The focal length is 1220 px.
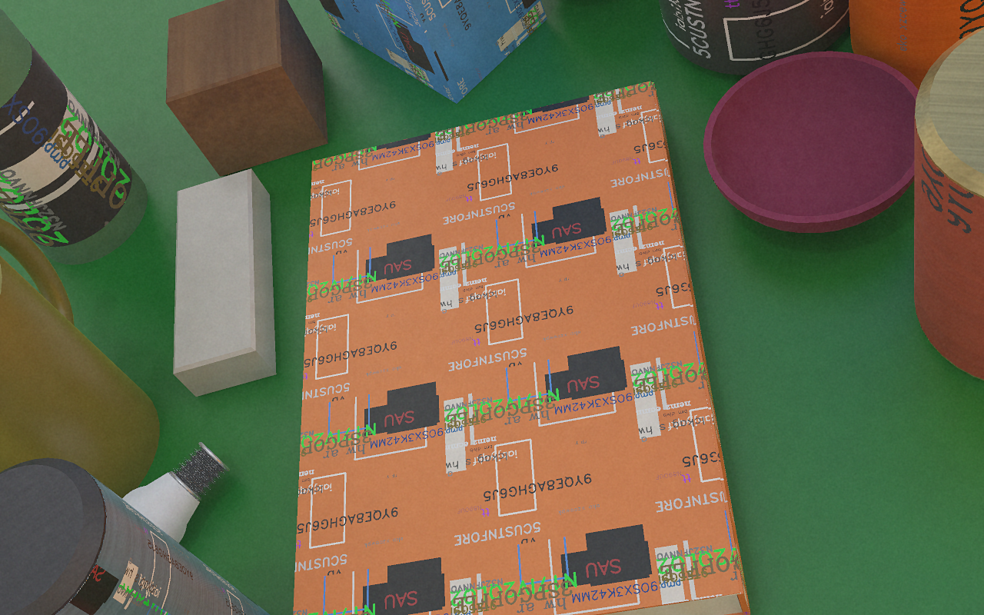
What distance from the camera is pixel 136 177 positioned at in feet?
1.926

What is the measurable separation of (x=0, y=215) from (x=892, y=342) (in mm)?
434

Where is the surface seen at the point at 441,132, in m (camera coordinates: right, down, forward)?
(-0.022, -0.075, 0.527)

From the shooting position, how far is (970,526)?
39.8cm

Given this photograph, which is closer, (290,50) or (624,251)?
(624,251)

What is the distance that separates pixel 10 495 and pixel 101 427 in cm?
13.1

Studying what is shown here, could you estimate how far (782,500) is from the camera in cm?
42.1

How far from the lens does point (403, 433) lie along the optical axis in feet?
1.475

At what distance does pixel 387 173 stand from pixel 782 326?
0.588 ft

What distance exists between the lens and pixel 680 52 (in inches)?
21.11

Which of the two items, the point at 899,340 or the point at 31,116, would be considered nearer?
the point at 899,340

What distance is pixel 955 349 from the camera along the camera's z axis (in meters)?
0.416

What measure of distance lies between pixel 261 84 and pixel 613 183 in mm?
168

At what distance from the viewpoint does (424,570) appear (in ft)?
1.369

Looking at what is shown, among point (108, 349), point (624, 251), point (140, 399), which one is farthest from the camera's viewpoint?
point (108, 349)

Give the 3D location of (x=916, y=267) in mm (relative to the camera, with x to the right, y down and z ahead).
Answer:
(144, -14, 415)

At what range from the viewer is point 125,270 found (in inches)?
22.43
